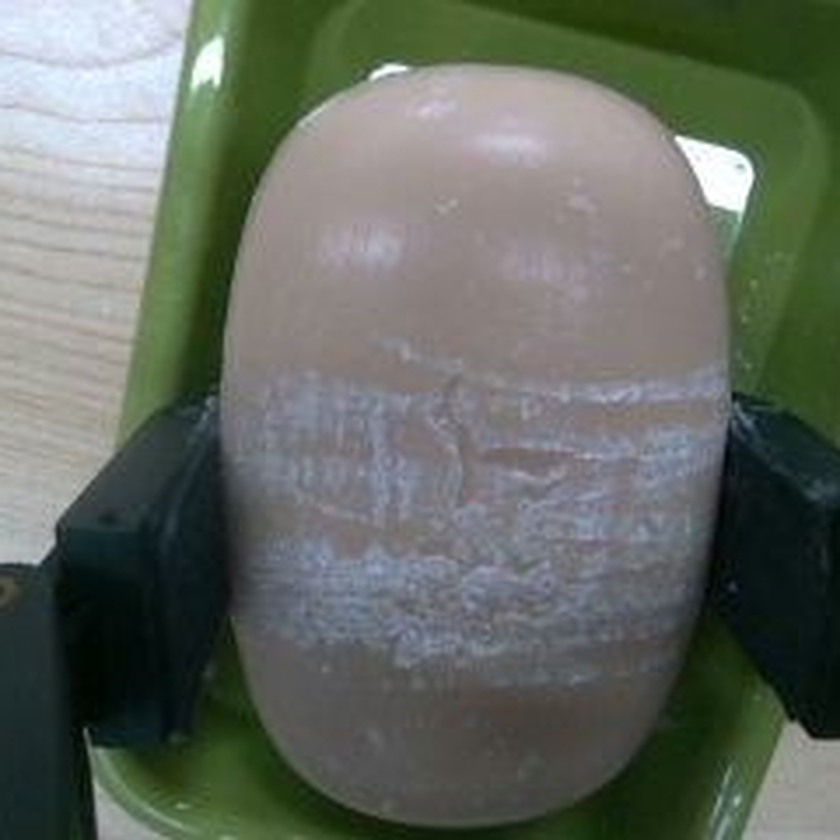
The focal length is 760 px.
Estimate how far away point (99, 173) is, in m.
0.120
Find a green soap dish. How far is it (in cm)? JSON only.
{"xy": [824, 96], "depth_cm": 9.9}
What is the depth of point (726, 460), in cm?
8.6
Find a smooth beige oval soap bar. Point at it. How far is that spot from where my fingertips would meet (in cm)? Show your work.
Where the fingertips would meet: pixel (478, 463), depth ~ 11.2 cm
Smooth beige oval soap bar: pixel (477, 337), depth ~ 6.8 cm
Forward = object depth - fingertip depth = 6.8 - 11.2 = -4.4 cm
Right of the fingertips ~ -0.4 cm
Down from the fingertips ~ -1.4 cm
Total distance = sqrt(forward**2 + right**2 + down**2) = sqrt((-4.4)**2 + (-0.4)**2 + (-1.4)**2) = 4.6 cm
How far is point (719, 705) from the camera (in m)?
0.091
